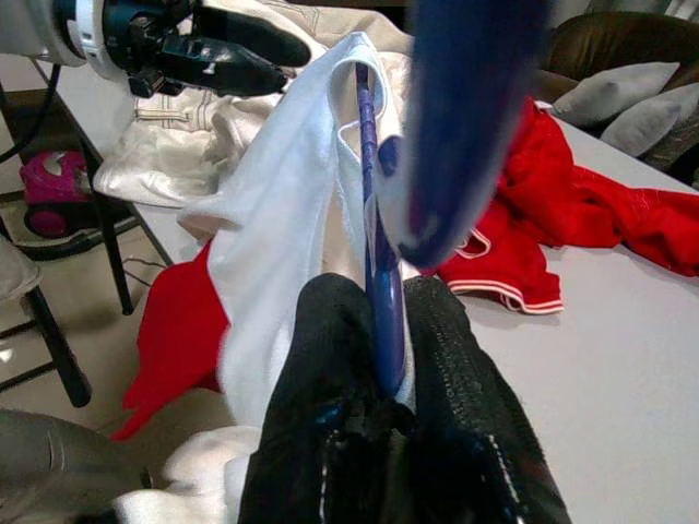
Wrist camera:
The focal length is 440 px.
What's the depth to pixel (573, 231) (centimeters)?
47.9 centimeters

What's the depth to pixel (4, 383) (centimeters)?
95.4 centimeters

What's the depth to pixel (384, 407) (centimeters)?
6.2 centimeters

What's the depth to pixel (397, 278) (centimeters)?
7.5 centimeters

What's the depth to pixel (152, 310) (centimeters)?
33.2 centimeters

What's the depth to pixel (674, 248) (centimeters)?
47.6 centimeters

